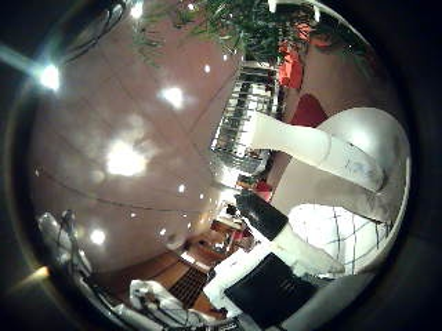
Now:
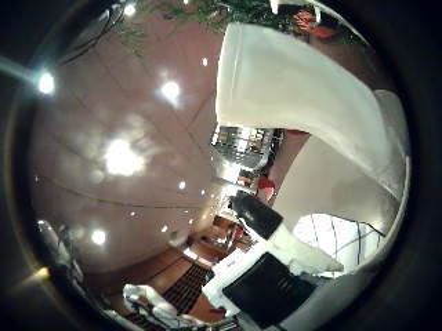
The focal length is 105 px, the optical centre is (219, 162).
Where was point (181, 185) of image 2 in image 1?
[181, 188]
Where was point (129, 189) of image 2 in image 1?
[130, 190]
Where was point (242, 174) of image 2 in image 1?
[241, 179]
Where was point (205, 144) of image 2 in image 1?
[204, 149]
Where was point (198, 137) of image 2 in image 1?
[198, 141]
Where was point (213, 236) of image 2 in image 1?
[210, 240]
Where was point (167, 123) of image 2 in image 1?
[170, 127]
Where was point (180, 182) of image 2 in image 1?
[179, 185]
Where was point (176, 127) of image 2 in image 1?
[177, 131]
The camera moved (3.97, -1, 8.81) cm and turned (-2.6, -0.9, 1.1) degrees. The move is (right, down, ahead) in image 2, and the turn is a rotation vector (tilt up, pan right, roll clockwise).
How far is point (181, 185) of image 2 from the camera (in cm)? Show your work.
In image 1: (181, 188)
Lens distortion: small
Without the rotation = (181, 188) rotated by (2.6, 0.9, -1.1) degrees = (184, 184)
Parallax in x = 184 - 181 = 3 px, too small to triangulate
Depth ≈ 346.8 cm
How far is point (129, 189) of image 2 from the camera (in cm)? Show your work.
In image 1: (130, 190)
Lens distortion: too large to triangulate
Depth ≈ 179.4 cm
